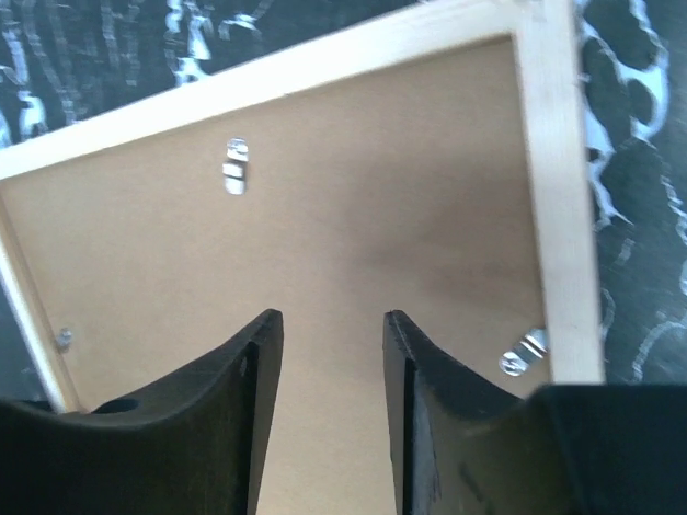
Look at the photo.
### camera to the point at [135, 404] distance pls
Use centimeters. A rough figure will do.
around 7 cm

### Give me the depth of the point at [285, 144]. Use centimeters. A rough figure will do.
around 19 cm

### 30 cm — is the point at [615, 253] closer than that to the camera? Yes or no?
yes

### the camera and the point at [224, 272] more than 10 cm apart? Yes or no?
yes

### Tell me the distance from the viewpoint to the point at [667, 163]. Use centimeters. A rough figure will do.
around 14 cm

